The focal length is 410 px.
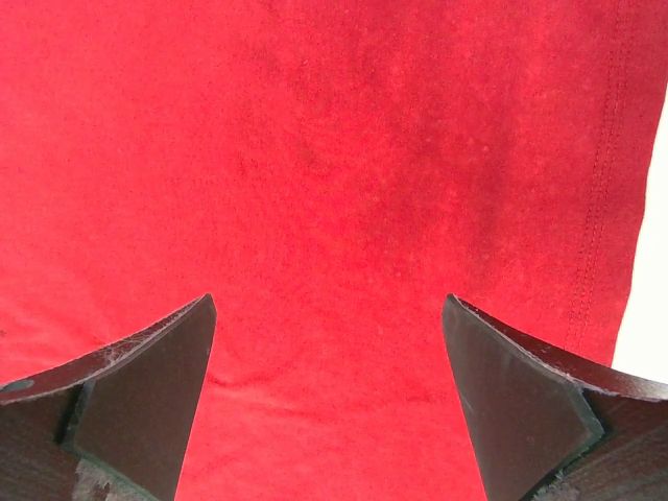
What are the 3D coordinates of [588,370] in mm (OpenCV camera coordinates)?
(52, 24, 82)

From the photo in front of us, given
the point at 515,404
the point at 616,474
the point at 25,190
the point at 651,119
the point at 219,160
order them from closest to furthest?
the point at 616,474
the point at 515,404
the point at 651,119
the point at 219,160
the point at 25,190

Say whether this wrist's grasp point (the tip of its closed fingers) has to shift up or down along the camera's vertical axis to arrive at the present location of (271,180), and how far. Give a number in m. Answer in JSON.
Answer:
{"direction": "up", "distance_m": 0.062}

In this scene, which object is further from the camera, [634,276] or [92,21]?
[92,21]

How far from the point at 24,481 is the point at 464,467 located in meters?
0.24

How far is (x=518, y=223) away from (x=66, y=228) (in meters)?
0.28

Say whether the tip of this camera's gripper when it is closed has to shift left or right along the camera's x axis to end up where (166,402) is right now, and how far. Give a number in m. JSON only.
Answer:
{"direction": "left", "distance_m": 0.042}

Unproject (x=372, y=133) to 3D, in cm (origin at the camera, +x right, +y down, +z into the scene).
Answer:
(2.1, -6.3, 21.6)

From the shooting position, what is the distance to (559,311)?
214mm

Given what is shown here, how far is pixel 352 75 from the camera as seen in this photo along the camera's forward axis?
213 mm

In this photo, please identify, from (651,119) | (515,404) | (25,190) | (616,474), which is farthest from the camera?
(25,190)

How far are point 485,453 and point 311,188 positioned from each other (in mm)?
159

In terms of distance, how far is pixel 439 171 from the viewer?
21.3cm

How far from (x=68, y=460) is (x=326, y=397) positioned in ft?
0.65

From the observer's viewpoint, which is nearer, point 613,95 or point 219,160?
point 613,95

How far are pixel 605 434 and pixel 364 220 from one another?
0.17 meters

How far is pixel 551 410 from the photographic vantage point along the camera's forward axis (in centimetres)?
7.6

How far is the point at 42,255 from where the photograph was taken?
11.08 inches

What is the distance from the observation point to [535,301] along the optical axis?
0.22m

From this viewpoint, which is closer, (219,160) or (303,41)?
(303,41)

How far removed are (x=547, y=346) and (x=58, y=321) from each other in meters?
0.32

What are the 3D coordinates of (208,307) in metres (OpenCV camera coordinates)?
(-0.044, 0.020, 0.144)

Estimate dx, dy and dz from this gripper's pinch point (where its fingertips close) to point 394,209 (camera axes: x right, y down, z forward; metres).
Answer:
(0.036, -0.044, 0.073)

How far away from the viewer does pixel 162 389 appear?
0.343 feet

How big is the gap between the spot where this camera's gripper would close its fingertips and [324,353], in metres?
0.11

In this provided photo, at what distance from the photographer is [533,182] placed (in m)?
0.20

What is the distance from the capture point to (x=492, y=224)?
21.3cm
